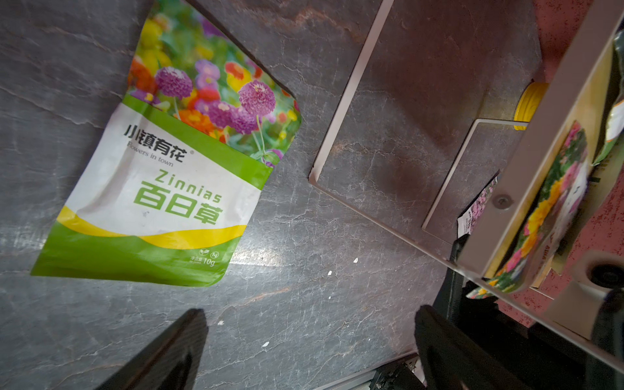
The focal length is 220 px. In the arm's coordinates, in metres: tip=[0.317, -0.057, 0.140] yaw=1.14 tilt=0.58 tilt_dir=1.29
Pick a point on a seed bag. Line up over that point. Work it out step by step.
Seed bag: at (204, 122)
Where the gripper would land: (234, 209)
Offset right in the picture ≈ -0.013 m
Offset up in the picture ≈ 0.068 m
Picture right, in the arm's axes = (cos(yaw), sin(yaw)) = (cos(1.14), sin(1.14)) = (0.418, 0.909)
Picture up, in the arm's axes = (-sin(yaw), cos(yaw)) = (-0.909, 0.418)
Move = offset right * picture right + offset up * picture up = -0.013 * (0.418, 0.909) + 0.068 * (-0.909, 0.418) = (-0.067, 0.017) m
Target = tip + move = (0.317, -0.057) + (-0.067, 0.017) = (0.250, -0.040) m
Length of the move = sqrt((-0.067)^2 + 0.017^2) = 0.069 m
Already lined up (within 0.02 m)? 0.069 >= 0.02, so no
